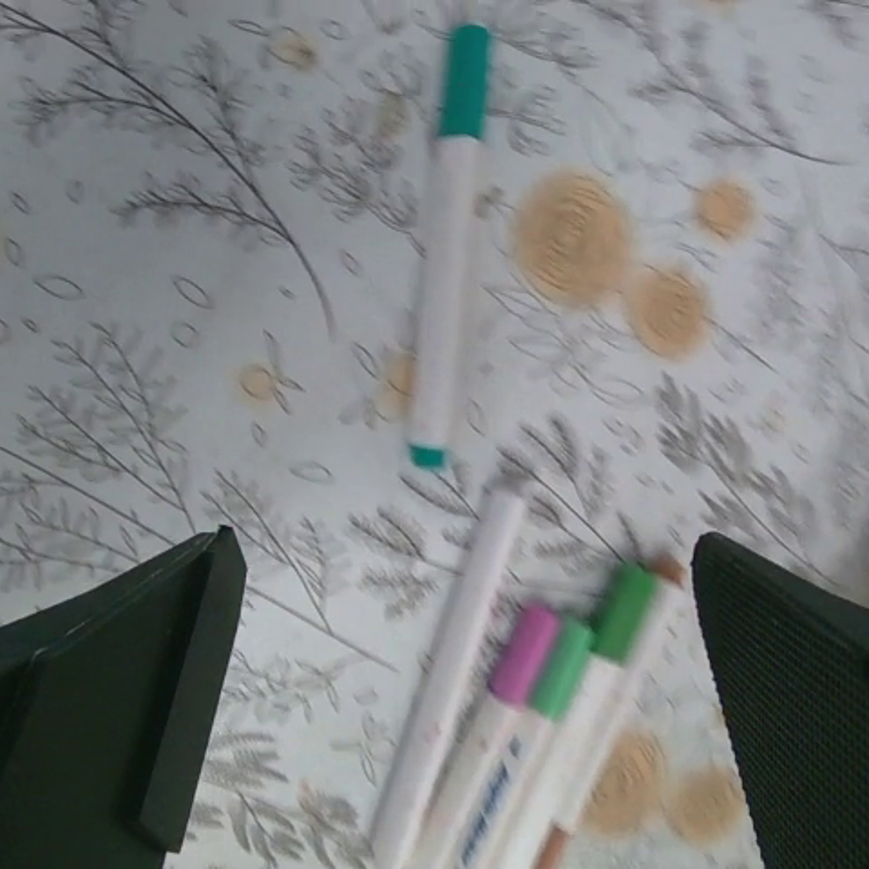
aim check on the green cap at [466, 85], tolerance 0.05 metres
Write 1 for yes and 0 for no.
1
After going 0.3 metres forward, am I still short of the green cap at [466, 85]? Write 1 for yes and 0 for no.
0
